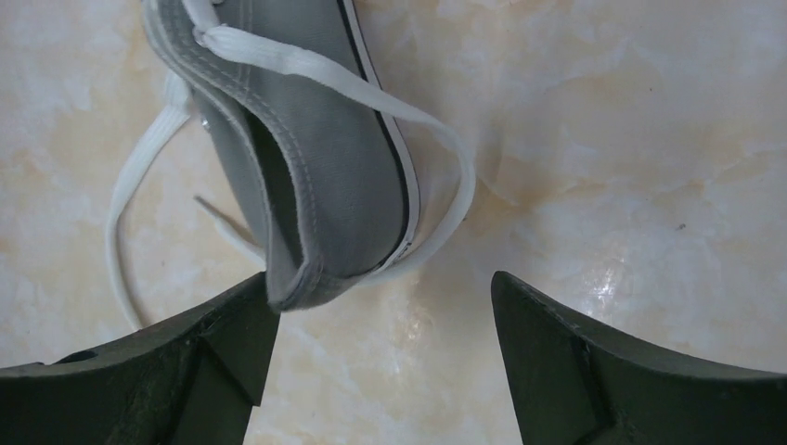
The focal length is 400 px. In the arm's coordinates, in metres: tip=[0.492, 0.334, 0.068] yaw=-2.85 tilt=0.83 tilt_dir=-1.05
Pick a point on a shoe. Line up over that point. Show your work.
Shoe: pixel (266, 57)
Going straight down, the gripper lands at: (404, 264)
Error right in the picture ≈ -0.027 m
Error up in the picture ≈ 0.071 m
Picture right, in the arm's axes = (cos(yaw), sin(yaw)) = (cos(-2.85), sin(-2.85)) = (-0.958, -0.287)
Picture up, in the arm's axes = (-sin(yaw), cos(yaw)) = (0.287, -0.958)
Move = error right × picture right + error up × picture up = -0.027 × (-0.958, -0.287) + 0.071 × (0.287, -0.958) = (0.046, -0.060) m
Target = tip + move = (0.492, 0.334) + (0.046, -0.060) = (0.538, 0.274) m
Length of the move = √(0.046² + (-0.060)²) = 0.076 m
Lined up to begin with (within 0.02 m)? 0.076 ≥ 0.02, so no
